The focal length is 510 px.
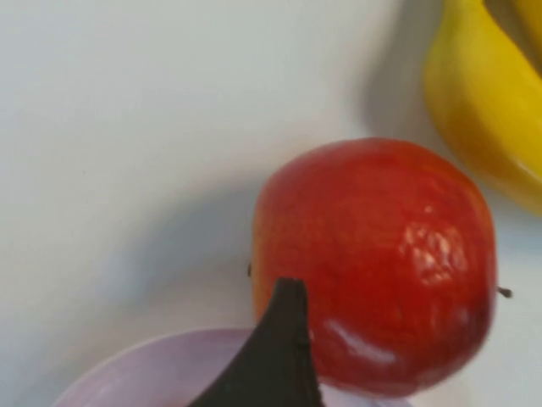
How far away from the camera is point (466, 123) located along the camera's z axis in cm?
17.3

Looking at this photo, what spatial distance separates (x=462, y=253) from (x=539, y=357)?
11.0cm

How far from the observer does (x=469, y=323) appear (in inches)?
5.42

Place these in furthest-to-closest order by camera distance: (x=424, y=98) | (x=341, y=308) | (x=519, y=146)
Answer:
(x=424, y=98) → (x=519, y=146) → (x=341, y=308)

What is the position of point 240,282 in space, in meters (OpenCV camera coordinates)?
(-0.011, 0.028, 0.211)

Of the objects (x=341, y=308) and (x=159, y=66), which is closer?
(x=341, y=308)

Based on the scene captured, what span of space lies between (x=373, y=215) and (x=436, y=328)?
33mm

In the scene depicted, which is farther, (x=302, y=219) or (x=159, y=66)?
(x=159, y=66)

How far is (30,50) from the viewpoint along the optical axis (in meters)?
0.20

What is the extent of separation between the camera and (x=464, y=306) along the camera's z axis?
0.14 metres

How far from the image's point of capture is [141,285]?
21.1 cm

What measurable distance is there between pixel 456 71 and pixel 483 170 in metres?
0.04

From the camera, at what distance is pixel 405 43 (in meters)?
0.20

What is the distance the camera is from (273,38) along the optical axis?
19.8 cm

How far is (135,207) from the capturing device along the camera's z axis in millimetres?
207

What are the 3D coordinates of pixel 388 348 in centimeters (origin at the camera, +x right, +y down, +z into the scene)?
(3.1, 3.5, 13.5)

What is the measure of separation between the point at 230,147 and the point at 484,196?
0.336 feet

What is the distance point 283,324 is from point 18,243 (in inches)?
6.29

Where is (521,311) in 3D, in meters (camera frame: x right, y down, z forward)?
(0.103, 0.039, 0.212)

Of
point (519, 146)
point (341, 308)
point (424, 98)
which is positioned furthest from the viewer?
point (424, 98)

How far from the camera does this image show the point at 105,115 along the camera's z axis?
0.664ft

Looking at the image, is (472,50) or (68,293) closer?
(472,50)

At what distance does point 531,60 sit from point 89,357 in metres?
0.21
